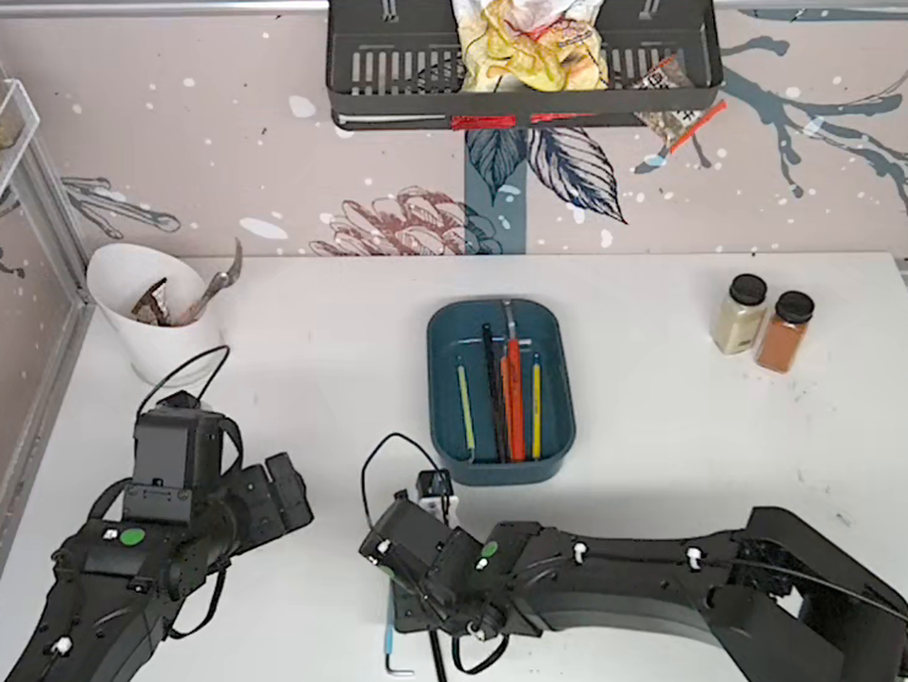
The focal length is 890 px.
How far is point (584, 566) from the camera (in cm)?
62.3
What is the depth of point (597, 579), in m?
0.605
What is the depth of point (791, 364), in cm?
112.0
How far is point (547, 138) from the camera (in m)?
1.147
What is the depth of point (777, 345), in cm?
109.6
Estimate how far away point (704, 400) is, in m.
1.105
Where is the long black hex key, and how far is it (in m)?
(486, 327), 1.130 m
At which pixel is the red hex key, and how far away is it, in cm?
(515, 355), 111.4 cm
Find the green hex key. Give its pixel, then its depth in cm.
(466, 396), 109.5 cm
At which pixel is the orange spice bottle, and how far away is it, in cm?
(781, 349), 110.0 cm
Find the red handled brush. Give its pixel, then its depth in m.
(649, 165), 1.185 m
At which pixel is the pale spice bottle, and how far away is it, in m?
(739, 318), 1.088 m
